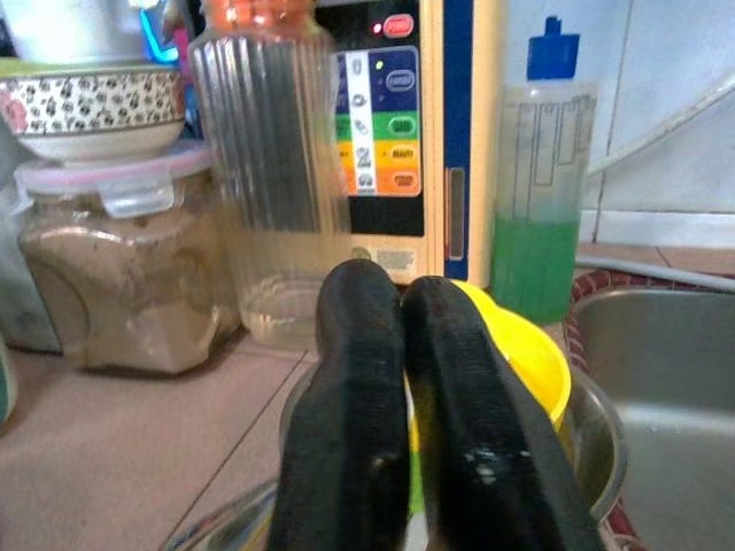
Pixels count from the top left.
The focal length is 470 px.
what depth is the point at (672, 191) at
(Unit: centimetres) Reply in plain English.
The distance between the lens and the point at (672, 191) is 45.0 cm.
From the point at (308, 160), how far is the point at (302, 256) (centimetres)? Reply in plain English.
The Euclidean distance from the point at (308, 160) to the point at (302, 256) measures 6.9 cm.
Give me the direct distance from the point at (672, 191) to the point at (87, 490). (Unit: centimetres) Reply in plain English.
In the real scene, the point at (672, 191) and the point at (87, 490) are separated by 52.6 cm, point to point.
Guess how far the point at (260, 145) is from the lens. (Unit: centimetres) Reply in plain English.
In this image, the depth of the point at (260, 145) is roughly 28.9 cm.
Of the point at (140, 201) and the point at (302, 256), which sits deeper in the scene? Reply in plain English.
From the camera's viewpoint, the farther of the point at (140, 201) and the point at (302, 256) is the point at (302, 256).
